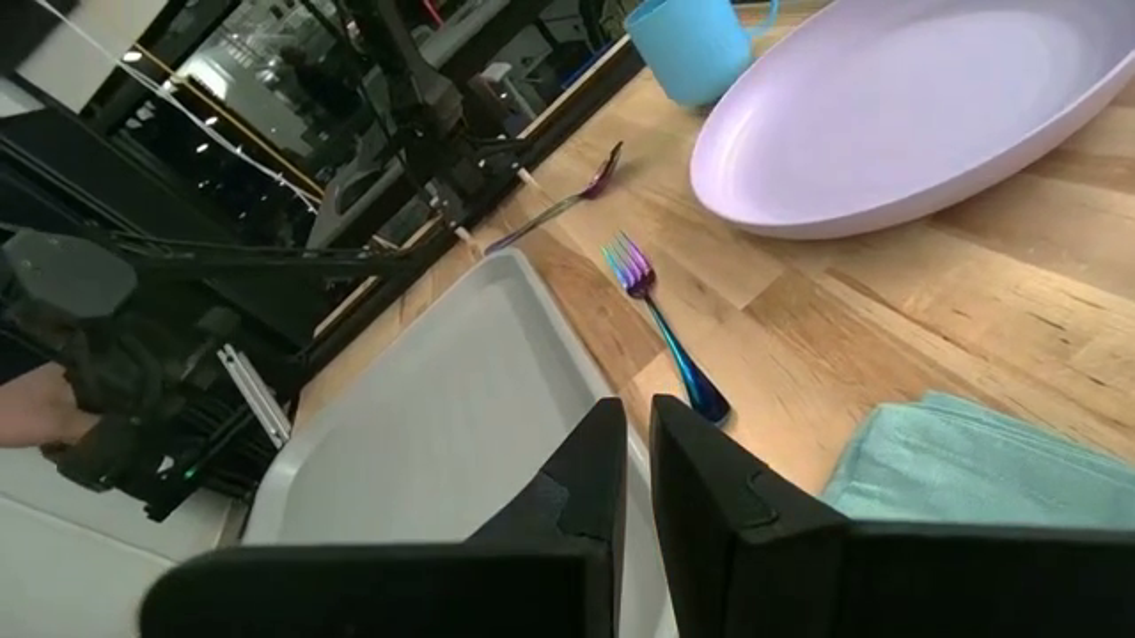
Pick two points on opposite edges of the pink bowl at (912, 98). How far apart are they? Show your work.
Physical span ≈ 23.1 cm
Edge pixels: (708, 119), (1089, 119)
Span in the image = 1089 - 708 = 381 px
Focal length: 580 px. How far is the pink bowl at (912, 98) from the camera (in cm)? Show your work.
Depth = focal length * physical span / span in the image = 580 * 23.1 / 381 = 35.2 cm
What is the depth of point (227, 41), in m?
3.28
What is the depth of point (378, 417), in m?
0.55
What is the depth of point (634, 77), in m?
0.72
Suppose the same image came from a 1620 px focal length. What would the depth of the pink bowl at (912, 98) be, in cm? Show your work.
Depth = focal length * physical span / span in the image = 1620 * 23.1 / 381 = 98.2 cm
